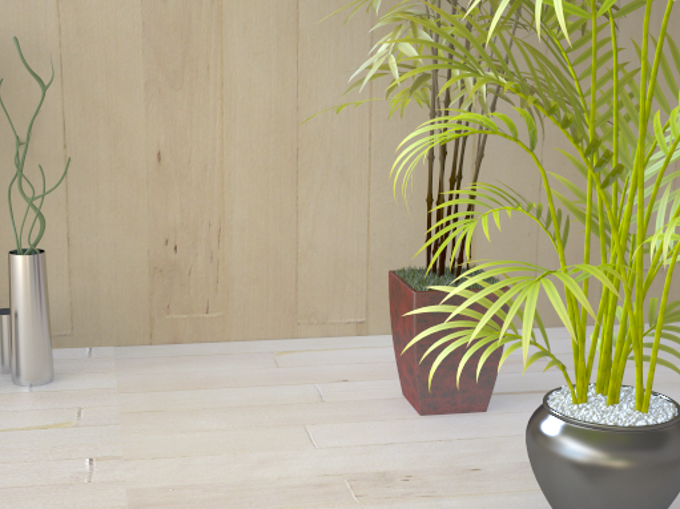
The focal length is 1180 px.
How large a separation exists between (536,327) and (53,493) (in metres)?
1.50

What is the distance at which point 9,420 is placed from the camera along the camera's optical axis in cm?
232

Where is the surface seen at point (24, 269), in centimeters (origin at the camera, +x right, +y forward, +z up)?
(-67, 248, -3)

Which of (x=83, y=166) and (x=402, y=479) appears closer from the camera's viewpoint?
(x=402, y=479)

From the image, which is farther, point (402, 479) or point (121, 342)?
point (121, 342)

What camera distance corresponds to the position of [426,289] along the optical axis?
2311 mm

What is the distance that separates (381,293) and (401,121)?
431 mm

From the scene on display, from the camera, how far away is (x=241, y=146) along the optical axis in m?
2.81

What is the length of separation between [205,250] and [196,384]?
0.41 metres

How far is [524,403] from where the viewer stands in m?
2.47

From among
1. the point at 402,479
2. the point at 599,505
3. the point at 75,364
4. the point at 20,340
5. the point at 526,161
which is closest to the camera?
the point at 599,505

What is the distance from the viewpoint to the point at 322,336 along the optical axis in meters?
2.95

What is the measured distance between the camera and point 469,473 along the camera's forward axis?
2.08 metres

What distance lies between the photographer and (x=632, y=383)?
8.56ft

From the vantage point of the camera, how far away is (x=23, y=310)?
2496 mm

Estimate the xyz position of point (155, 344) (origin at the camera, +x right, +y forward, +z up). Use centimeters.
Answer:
(-45, 286, -22)

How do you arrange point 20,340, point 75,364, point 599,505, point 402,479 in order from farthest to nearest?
point 75,364, point 20,340, point 402,479, point 599,505

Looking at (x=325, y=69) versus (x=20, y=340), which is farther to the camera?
(x=325, y=69)

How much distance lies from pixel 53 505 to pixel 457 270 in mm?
908

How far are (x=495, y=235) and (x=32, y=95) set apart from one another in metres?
1.18

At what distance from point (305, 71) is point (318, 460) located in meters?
1.06

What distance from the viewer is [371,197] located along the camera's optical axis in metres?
2.91

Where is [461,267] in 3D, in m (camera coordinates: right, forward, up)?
(0.24, 2.35, -0.03)
